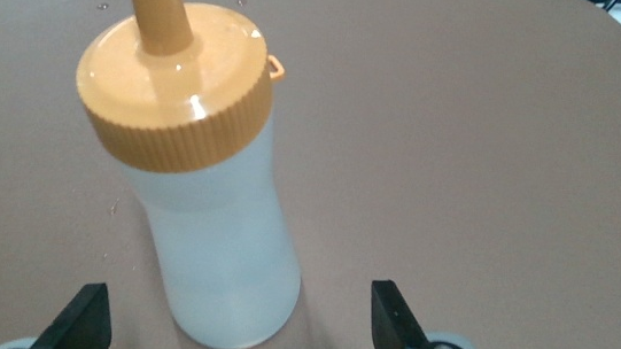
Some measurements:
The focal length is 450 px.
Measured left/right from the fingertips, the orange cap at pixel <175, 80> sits 1.4 centimeters to the left.
